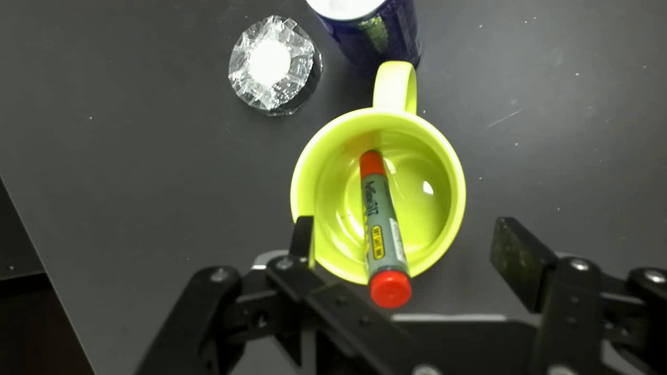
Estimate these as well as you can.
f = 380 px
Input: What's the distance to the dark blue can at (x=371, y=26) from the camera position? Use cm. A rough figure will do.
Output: 19 centimeters
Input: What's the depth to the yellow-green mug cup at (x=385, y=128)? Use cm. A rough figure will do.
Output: 21 centimeters
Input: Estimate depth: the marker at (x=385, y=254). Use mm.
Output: 170 millimeters
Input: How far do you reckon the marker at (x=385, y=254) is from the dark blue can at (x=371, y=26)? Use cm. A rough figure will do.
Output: 11 centimeters
